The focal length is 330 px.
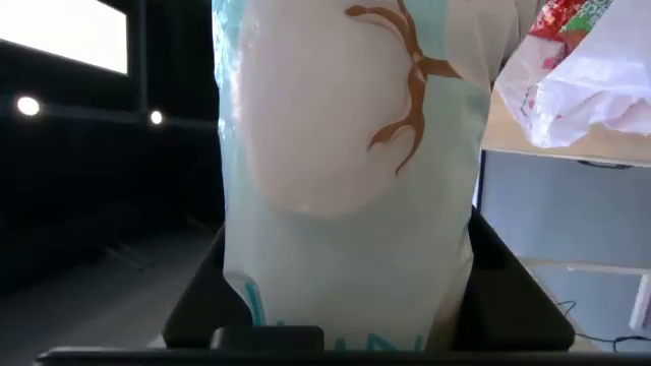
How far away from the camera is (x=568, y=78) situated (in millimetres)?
219

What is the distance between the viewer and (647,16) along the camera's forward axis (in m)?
0.201

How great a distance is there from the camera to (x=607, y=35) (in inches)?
8.06

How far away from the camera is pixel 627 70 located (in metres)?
0.208

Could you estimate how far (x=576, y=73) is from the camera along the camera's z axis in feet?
0.705

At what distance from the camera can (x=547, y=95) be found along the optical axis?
23.5 centimetres

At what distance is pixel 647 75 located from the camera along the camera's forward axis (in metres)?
0.206
